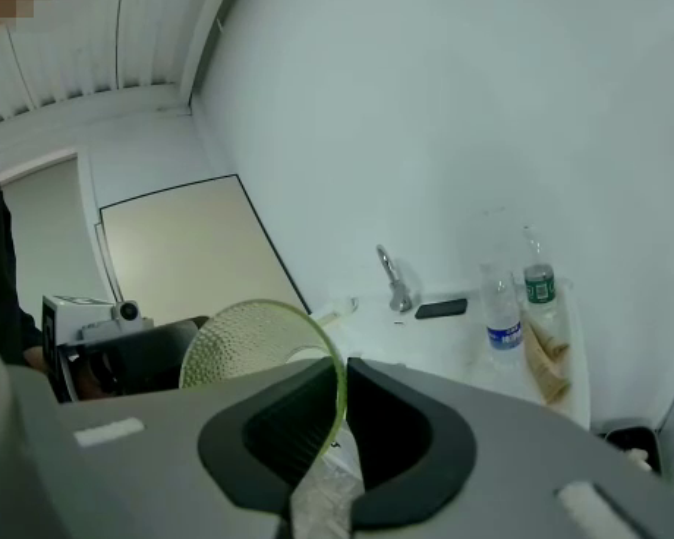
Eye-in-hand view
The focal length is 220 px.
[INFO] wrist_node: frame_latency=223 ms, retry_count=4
Am I right that pixel column 299, row 368 is closer to the camera than pixel column 274, row 295, or not? -> Yes
Which has the larger distance to the camera, the pale green bowl near column 251, row 340 or pixel column 290, row 210? -> Pixel column 290, row 210
what depth is pixel column 179, row 103 at
(in mm) -> About 1330 millimeters
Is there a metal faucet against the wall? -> Yes, there is a metal faucet by the wall.
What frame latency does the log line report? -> 223 ms
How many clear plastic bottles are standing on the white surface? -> There are two clear plastic bottles.
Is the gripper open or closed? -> Nearly closed, gripping a rim
